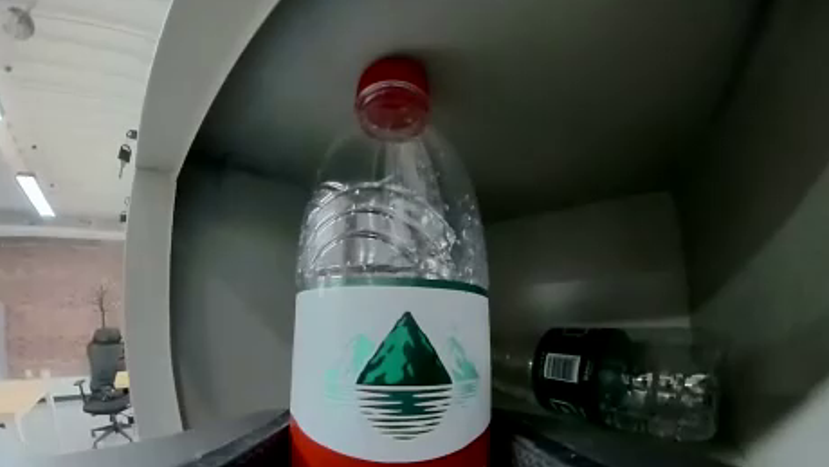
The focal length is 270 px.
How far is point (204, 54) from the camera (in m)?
0.058
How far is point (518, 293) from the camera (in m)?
0.346
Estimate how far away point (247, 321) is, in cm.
18.2
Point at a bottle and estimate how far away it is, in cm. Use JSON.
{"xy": [391, 341], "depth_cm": 7.0}
